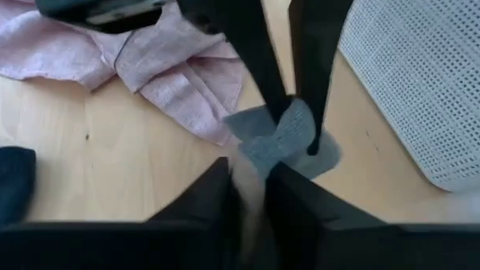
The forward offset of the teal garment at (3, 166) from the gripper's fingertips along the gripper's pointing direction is 5 cm.
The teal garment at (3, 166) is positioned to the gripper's left.
